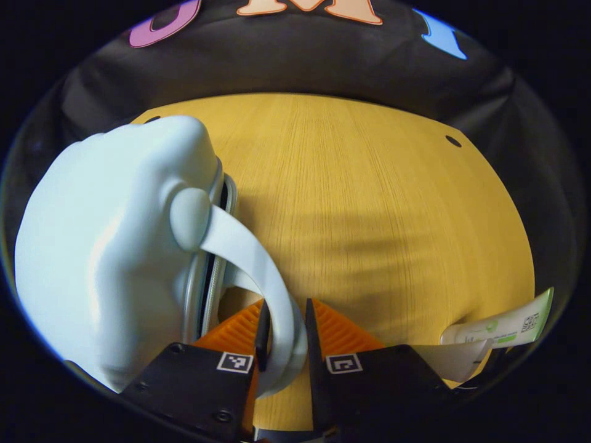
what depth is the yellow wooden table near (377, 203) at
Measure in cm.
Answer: approx. 23.4 cm
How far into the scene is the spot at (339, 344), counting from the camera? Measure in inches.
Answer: approx. 3.1 in
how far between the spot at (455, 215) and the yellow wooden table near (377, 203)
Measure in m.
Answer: approx. 0.144 m
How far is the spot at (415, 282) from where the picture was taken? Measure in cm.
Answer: approx. 18.0 cm
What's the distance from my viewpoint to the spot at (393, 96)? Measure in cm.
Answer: approx. 39.2 cm
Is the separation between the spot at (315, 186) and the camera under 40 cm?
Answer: yes
